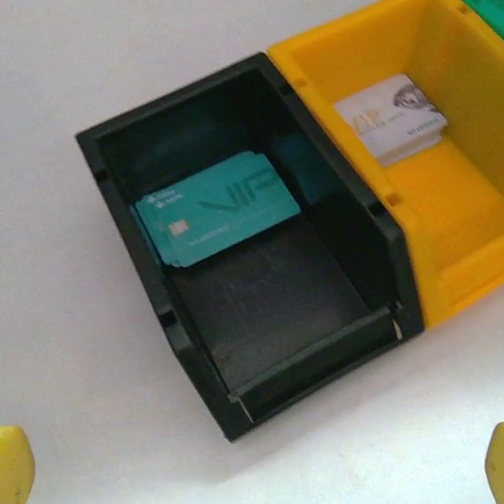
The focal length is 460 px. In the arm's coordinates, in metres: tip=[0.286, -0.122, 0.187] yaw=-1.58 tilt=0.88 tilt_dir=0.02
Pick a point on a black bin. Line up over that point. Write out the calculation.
Black bin: at (273, 302)
Going straight down, the gripper lands at: (272, 471)
Offset right in the image ≈ 0.003 m
Offset up in the image ≈ 0.097 m
Image right, in the arm's axes = (cos(yaw), sin(yaw)) = (cos(-1.58), sin(-1.58)) = (-0.009, -1.000)
Image up, in the arm's axes = (-sin(yaw), cos(yaw)) = (1.000, -0.009)
Move = offset right × image right + offset up × image up = 0.003 × (-0.009, -1.000) + 0.097 × (1.000, -0.009) = (0.097, -0.004) m
New position = tip + move = (0.286, -0.122) + (0.097, -0.004) = (0.383, -0.126) m
Distance to move = √(0.097² + (-0.004)²) = 0.097 m
Lined up before moving (within 0.02 m)? 0.097 ≥ 0.02, so no
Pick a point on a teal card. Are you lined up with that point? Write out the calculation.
Teal card: at (215, 209)
Going straight down, the gripper lands at: (272, 471)
Offset right in the image ≈ -0.032 m
Offset up in the image ≈ 0.159 m
Image right, in the arm's axes = (cos(yaw), sin(yaw)) = (cos(-1.58), sin(-1.58)) = (-0.009, -1.000)
Image up, in the arm's axes = (-sin(yaw), cos(yaw)) = (1.000, -0.009)
Move = offset right × image right + offset up × image up = -0.032 × (-0.009, -1.000) + 0.159 × (1.000, -0.009) = (0.159, 0.031) m
New position = tip + move = (0.286, -0.122) + (0.159, 0.031) = (0.445, -0.091) m
Distance to move = √(0.159² + 0.031²) = 0.162 m
Lined up (within 0.02 m)? 0.162 ≥ 0.02, so no
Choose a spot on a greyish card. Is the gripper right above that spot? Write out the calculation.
Greyish card: at (390, 116)
Going straight down, the gripper lands at: (272, 471)
Offset right in the image ≈ 0.089 m
Offset up in the image ≈ 0.226 m
Image right, in the arm's axes = (cos(yaw), sin(yaw)) = (cos(-1.58), sin(-1.58)) = (-0.009, -1.000)
Image up, in the arm's axes = (-sin(yaw), cos(yaw)) = (1.000, -0.009)
Move = offset right × image right + offset up × image up = 0.089 × (-0.009, -1.000) + 0.226 × (1.000, -0.009) = (0.225, -0.091) m
New position = tip + move = (0.286, -0.122) + (0.225, -0.091) = (0.511, -0.213) m
Distance to move = √(0.225² + (-0.091)²) = 0.243 m
Lined up (within 0.02 m)? 0.243 ≥ 0.02, so no
